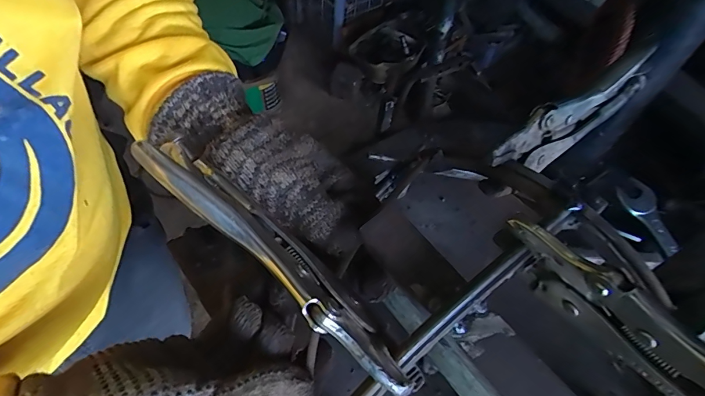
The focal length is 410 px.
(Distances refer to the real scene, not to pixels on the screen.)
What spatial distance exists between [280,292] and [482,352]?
0.113 meters

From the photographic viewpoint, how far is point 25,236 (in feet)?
0.664

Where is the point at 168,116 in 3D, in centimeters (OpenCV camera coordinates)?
(-11.4, -5.0, 25.3)

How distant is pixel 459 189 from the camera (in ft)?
1.211

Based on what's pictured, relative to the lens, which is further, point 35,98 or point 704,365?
point 35,98

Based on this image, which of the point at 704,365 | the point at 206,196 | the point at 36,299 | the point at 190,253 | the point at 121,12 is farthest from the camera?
the point at 190,253

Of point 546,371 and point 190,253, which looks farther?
point 190,253

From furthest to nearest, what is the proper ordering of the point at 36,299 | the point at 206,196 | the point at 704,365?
the point at 36,299 → the point at 206,196 → the point at 704,365

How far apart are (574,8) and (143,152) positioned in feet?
1.411

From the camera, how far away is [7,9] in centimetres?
18.8

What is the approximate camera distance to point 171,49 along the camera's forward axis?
261 mm

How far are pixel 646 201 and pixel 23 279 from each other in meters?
0.468

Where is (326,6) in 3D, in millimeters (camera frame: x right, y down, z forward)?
(-102, -756, 1614)

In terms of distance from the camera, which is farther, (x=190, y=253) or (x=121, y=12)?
(x=190, y=253)

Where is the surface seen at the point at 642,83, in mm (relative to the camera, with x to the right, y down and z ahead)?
(225, -89, 317)

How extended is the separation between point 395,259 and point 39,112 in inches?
7.75

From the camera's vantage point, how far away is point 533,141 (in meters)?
0.258

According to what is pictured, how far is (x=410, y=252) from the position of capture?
0.221 meters

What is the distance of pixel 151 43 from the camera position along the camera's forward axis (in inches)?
10.22

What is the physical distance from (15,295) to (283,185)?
14.9cm

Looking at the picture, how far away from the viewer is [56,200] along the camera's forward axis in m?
0.213

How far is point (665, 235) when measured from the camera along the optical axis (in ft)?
1.176

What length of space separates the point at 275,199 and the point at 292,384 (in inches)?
3.95
